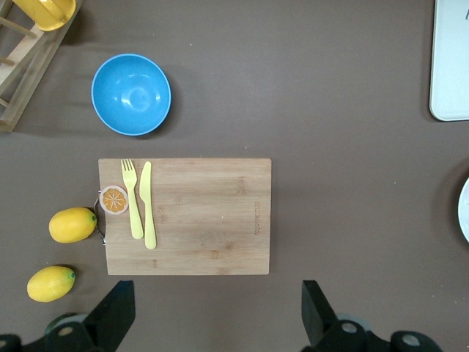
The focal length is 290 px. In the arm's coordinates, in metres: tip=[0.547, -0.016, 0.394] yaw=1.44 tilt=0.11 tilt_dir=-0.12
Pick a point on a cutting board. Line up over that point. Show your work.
Cutting board: pixel (187, 217)
Spot straight below the gripper: (231, 172)
Error right in the image ≈ -0.089 m
Error up in the image ≈ -0.086 m
Image right, in the arm's axes = (cos(yaw), sin(yaw)) = (cos(1.44), sin(1.44)) = (0.130, 0.991)
Image up, in the arm's axes = (-sin(yaw), cos(yaw)) = (-0.991, 0.130)
Move = error right × image right + error up × image up = -0.089 × (0.130, 0.991) + (-0.086) × (-0.991, 0.130) = (0.074, -0.099) m
Target = tip + move = (0.547, -0.016) + (0.074, -0.099) = (0.621, -0.115) m
Length of the move = √(0.074² + (-0.099)²) = 0.124 m
Already lined up (within 0.02 m)? 0.124 ≥ 0.02, so no
